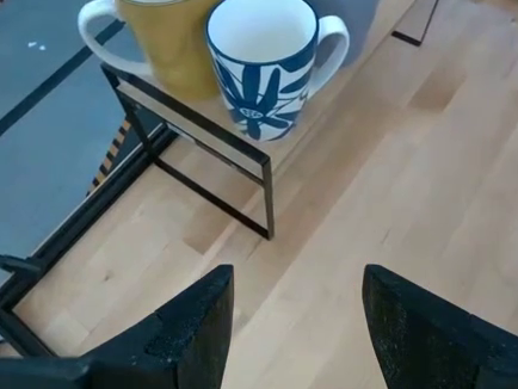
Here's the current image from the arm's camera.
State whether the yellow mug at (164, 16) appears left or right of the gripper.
left
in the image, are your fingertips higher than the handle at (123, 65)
nope
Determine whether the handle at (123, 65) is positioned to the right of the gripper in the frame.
nope
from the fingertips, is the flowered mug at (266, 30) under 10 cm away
nope
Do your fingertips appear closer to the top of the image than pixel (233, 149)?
nope
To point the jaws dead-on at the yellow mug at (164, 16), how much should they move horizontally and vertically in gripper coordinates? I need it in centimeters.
8.7 cm left, 9.7 cm up
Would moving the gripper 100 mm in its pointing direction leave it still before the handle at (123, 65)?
yep
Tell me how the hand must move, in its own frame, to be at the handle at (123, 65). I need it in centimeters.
14.2 cm left, 6.2 cm up, 29.2 cm forward
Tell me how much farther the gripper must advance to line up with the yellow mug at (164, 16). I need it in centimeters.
roughly 23.8 cm
